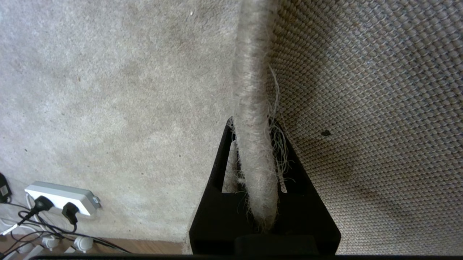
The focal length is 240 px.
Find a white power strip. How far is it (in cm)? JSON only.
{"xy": [62, 196], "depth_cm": 54.3}
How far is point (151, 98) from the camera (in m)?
0.323
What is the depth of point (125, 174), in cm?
45.9
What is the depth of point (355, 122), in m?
0.197
